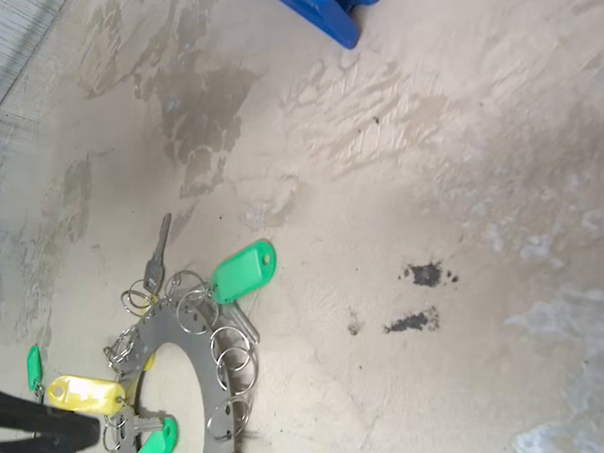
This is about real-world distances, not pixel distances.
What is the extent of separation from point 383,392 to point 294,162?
115 millimetres

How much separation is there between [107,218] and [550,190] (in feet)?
1.112

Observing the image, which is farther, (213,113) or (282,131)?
(213,113)

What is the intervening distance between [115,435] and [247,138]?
0.712ft

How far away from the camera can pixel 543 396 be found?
0.409 feet

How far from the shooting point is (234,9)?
0.282m

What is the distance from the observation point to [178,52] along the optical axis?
32.6cm

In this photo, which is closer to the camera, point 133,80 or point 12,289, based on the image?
point 133,80

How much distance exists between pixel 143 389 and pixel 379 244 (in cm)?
20.5

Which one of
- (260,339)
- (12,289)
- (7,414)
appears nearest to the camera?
(7,414)

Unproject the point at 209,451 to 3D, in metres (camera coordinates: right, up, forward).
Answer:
(-0.050, -0.116, 0.225)

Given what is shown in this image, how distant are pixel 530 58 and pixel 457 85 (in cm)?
2.6

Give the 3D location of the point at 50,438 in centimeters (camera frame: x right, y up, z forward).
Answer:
(-9.6, -7.7, 16.1)

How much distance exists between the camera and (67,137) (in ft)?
1.533

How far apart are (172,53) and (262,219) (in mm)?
172

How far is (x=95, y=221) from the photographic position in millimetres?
386

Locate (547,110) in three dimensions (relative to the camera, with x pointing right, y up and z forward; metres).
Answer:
(0.082, 0.036, 0.140)

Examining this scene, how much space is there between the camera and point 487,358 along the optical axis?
138 millimetres

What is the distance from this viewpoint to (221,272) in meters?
0.240

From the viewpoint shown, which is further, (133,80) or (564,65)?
(133,80)

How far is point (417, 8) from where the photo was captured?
183 millimetres

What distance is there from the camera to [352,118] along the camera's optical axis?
198mm

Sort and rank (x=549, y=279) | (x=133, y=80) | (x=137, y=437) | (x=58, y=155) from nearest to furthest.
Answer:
(x=549, y=279)
(x=137, y=437)
(x=133, y=80)
(x=58, y=155)
